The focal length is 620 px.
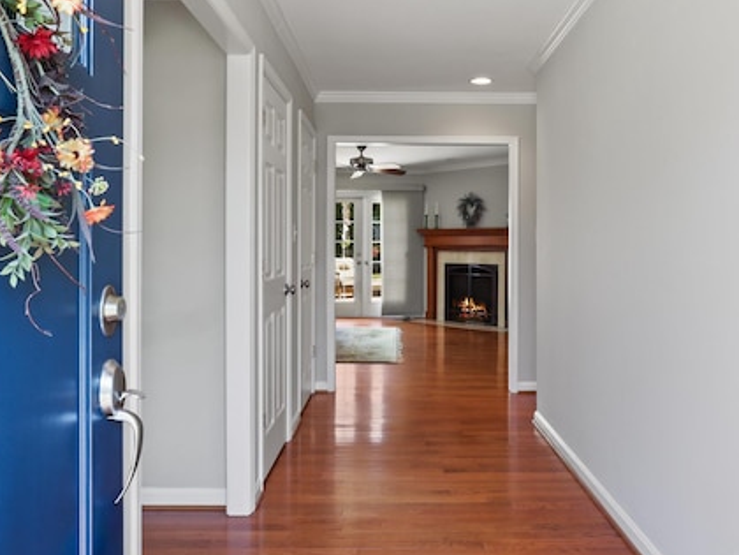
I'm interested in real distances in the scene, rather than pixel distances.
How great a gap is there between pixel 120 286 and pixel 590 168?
7.50 feet

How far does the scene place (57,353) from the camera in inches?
38.3

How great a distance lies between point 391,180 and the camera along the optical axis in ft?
30.8

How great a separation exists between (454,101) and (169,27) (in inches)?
103

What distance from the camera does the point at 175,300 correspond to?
276cm

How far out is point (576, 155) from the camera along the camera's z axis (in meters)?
3.11

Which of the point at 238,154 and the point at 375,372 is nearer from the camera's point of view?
the point at 238,154

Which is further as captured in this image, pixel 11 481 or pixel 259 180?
pixel 259 180

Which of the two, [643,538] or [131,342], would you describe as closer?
[131,342]

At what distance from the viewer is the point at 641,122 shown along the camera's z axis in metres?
2.25

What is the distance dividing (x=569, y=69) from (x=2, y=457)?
313 centimetres

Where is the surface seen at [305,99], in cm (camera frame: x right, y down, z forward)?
(-45, -125, 436)

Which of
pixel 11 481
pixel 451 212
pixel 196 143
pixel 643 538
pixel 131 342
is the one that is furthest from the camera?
pixel 451 212

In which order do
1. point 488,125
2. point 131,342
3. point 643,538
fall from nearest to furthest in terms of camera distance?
point 131,342 → point 643,538 → point 488,125

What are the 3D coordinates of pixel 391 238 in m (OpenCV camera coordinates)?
(0.35, -0.60, 9.56)

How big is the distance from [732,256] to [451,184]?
7.51 metres

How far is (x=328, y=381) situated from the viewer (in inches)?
197

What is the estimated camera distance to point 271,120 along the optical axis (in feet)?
10.4

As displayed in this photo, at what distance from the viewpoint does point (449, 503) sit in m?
2.84

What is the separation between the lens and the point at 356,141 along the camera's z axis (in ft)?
16.2

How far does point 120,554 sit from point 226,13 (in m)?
1.78

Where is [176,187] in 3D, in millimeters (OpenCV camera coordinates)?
(-837, -394, 2742)

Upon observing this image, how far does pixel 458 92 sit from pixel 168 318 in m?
2.99
